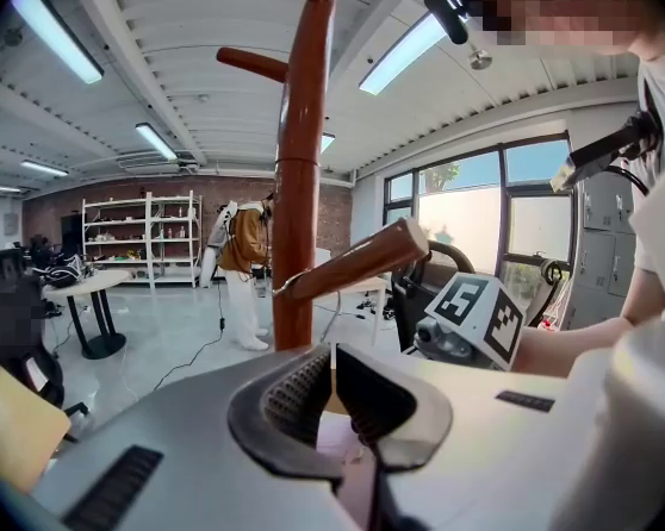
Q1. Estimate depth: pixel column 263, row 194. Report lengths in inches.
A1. Around 167.2 inches

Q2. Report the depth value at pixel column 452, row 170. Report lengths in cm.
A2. Around 265.4 centimetres

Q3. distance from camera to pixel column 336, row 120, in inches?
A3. Around 95.3 inches

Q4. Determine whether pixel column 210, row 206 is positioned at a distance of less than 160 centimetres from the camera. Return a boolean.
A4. False

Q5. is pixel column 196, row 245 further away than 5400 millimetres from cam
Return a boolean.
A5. False

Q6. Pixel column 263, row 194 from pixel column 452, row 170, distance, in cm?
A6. Around 421.5 centimetres

